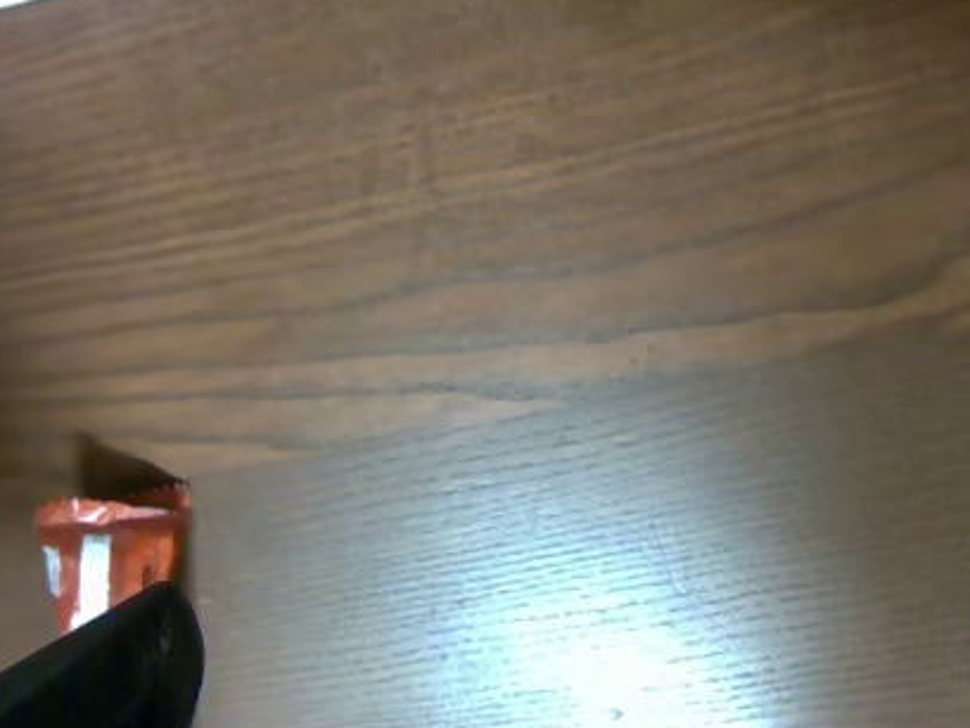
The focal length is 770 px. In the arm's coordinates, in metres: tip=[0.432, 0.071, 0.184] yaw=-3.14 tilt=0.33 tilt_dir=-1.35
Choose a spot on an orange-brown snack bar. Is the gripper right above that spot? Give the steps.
Orange-brown snack bar: at (110, 541)
Going straight down, the gripper lands at: (606, 391)
Offset right in the image ≈ -0.186 m
Offset up in the image ≈ -0.059 m
Image right, in the arm's axes = (cos(yaw), sin(yaw)) = (cos(-3.14), sin(-3.14)) = (-1.000, -0.002)
Image up, in the arm's axes = (-sin(yaw), cos(yaw)) = (0.002, -1.000)
Move = offset right × image right + offset up × image up = -0.186 × (-1.000, -0.002) + (-0.059) × (0.002, -1.000) = (0.186, 0.059) m
Goal = tip + move = (0.432, 0.071) + (0.186, 0.059) = (0.618, 0.130) m
Length of the move = √(0.186² + 0.059²) = 0.195 m
Lined up (within 0.02 m)? 0.195 ≥ 0.02, so no
